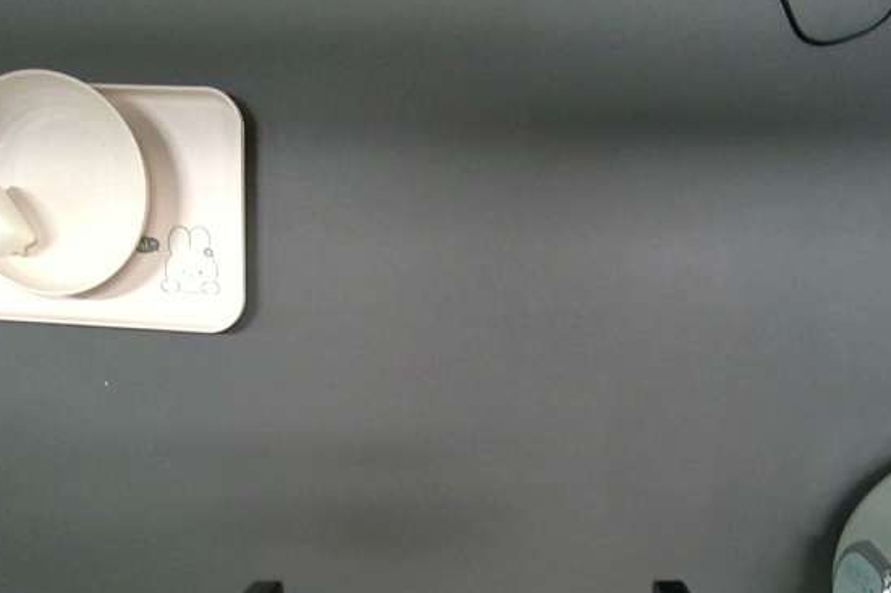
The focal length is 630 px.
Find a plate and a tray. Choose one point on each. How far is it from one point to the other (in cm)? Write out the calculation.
Plate: at (52, 141), depth ≈ 59.2 cm
Tray: at (181, 281), depth ≈ 59.9 cm
Offset across the image ≈ 18.0 cm
Depth offset = 59.9 − 59.2 = 0.7 cm
Straight-line distance = √(offset across the image² + depth offset²) = √(18.0² + 0.7²) = 18.0 cm
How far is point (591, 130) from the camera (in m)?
0.543
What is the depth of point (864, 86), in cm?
51.5
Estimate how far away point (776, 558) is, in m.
0.581
